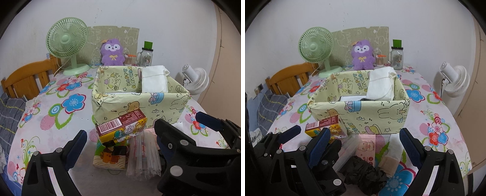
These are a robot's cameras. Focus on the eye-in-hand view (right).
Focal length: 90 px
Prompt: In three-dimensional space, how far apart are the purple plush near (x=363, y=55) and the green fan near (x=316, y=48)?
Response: 279 mm

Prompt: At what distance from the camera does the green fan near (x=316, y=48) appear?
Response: 378 mm

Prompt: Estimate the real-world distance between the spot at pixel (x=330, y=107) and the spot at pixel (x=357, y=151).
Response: 104 mm

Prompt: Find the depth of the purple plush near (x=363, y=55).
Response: 504 mm

